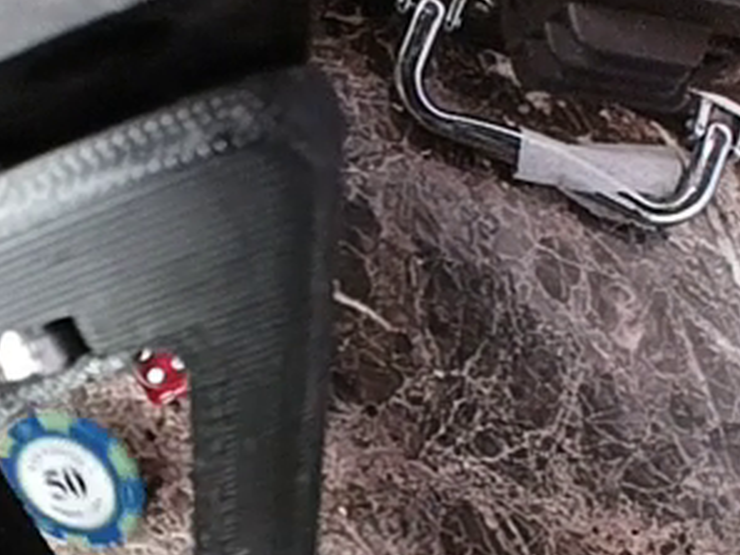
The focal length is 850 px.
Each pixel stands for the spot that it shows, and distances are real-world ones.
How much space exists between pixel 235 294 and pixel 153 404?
6.87 inches

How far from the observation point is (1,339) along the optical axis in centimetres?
5.4

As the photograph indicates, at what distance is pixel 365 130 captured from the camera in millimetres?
257

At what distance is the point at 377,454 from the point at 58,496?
8.5 centimetres

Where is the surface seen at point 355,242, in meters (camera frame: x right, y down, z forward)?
(-0.004, -0.010, 0.244)

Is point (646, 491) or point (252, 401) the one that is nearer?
point (252, 401)

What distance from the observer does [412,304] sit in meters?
0.24

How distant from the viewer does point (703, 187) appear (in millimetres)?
250

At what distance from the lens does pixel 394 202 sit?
250 mm

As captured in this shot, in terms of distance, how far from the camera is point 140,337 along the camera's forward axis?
2.17 inches

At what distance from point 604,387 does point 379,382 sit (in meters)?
0.07

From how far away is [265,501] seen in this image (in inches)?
2.44

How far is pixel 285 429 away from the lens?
60 mm

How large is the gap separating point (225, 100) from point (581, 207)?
22.1cm

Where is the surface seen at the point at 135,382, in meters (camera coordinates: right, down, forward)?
(-0.062, 0.028, 0.220)

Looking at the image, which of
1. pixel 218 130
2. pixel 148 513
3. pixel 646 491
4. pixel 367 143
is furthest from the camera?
pixel 367 143

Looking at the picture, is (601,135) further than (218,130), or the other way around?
(601,135)

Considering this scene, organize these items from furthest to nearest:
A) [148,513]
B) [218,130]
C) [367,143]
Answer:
[367,143], [148,513], [218,130]

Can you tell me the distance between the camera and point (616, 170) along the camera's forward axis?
0.25 meters

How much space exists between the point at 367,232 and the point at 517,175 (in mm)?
48

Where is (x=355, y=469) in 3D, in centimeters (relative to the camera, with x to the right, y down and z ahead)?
(-0.4, 5.0, 22.2)

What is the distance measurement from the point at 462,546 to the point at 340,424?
0.05 meters
